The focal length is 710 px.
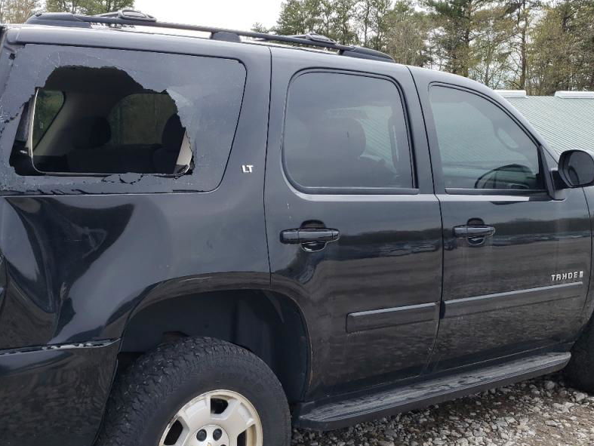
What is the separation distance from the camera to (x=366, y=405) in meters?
3.25

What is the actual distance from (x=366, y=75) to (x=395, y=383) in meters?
1.48

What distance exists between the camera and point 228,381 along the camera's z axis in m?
2.68

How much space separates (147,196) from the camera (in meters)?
2.53

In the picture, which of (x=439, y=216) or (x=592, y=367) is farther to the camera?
(x=592, y=367)

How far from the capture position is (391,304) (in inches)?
129

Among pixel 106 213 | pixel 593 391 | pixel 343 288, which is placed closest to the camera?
pixel 106 213

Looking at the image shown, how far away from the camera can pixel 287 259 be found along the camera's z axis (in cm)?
287

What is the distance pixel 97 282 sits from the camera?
237 cm

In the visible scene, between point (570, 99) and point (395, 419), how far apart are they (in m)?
25.5

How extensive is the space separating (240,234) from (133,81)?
705 millimetres

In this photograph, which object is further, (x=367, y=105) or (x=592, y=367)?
(x=592, y=367)

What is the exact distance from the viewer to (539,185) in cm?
409

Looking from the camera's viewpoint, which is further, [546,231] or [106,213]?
[546,231]

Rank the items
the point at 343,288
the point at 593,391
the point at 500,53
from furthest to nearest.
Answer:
1. the point at 500,53
2. the point at 593,391
3. the point at 343,288

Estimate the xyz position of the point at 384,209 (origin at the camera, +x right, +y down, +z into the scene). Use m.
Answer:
(0.39, -0.06, 3.24)

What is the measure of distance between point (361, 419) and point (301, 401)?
11.5 inches

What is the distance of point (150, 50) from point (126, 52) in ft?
0.32

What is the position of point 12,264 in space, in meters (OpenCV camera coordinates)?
(-0.91, 0.13, 2.22)

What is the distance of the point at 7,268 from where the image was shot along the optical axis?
7.24 ft

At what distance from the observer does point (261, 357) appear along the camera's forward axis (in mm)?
3102

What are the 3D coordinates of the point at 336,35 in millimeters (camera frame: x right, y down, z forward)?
(2586, -12636, 49592)

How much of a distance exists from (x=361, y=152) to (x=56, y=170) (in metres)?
1.35
